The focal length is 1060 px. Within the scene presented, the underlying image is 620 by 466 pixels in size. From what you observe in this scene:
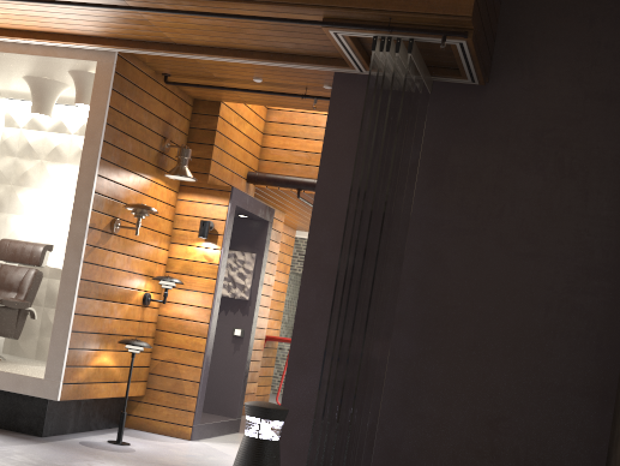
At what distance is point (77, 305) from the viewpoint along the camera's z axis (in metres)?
8.01

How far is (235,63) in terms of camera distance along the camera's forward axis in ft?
26.7

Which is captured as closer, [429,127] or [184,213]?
[429,127]

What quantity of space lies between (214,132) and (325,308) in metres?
2.71

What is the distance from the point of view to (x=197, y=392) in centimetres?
943

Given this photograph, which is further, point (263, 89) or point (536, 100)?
point (263, 89)

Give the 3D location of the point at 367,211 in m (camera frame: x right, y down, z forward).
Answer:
(0.35, -0.13, 6.58)

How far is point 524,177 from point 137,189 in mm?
3229

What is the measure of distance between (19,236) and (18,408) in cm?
230

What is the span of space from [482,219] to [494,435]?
4.89ft

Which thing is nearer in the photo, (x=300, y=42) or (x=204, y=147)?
(x=300, y=42)

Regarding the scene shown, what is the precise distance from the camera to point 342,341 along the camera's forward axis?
6386 millimetres

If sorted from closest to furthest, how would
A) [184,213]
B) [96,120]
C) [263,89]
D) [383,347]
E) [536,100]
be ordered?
[383,347], [536,100], [96,120], [263,89], [184,213]

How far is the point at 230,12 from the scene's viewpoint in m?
6.81

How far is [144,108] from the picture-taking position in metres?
8.79

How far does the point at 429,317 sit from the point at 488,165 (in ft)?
3.73

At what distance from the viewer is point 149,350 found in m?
9.51

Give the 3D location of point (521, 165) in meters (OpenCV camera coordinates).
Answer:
(1.46, -0.46, 7.44)

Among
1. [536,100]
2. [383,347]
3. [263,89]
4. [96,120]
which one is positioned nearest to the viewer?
[383,347]

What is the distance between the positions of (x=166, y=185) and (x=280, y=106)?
4.03 feet

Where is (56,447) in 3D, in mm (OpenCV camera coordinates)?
(-1870, 1581, 7715)

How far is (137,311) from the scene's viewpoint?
9.13m

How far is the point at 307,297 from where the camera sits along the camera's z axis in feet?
25.2
